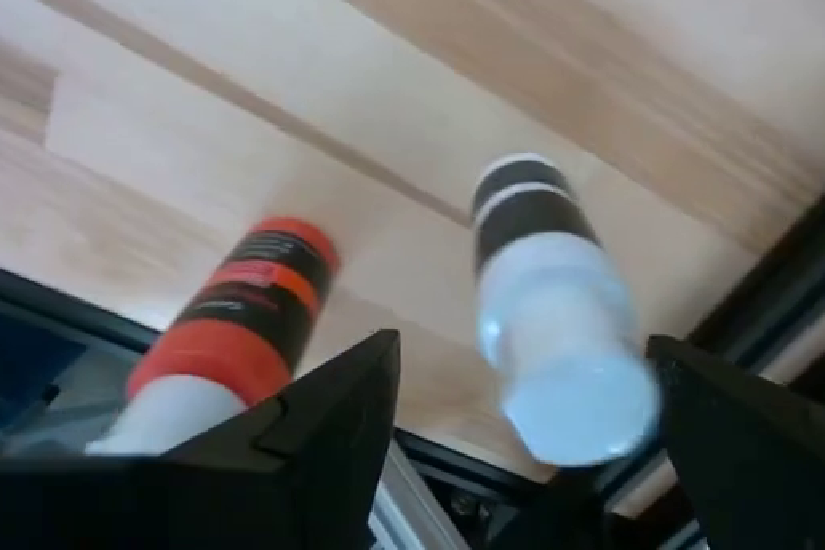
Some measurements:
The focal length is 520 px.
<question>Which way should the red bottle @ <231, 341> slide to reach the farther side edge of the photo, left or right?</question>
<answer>right</answer>
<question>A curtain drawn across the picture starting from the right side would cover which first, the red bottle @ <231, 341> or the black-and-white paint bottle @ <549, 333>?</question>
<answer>the black-and-white paint bottle</answer>
